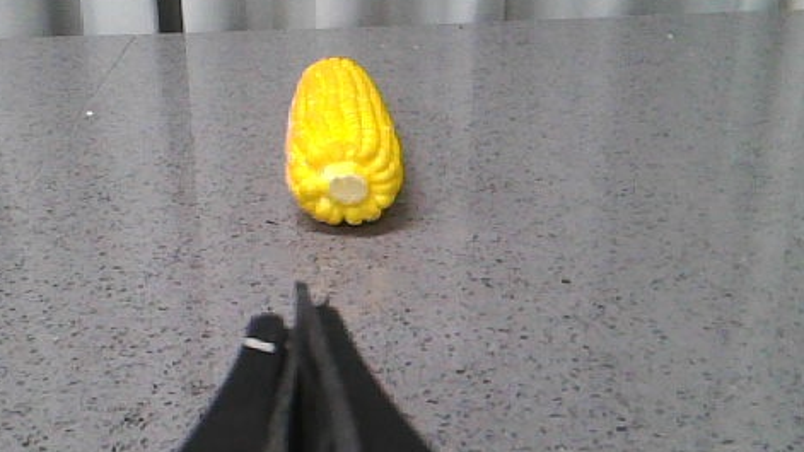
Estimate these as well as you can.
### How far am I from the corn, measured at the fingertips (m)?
0.24 m.

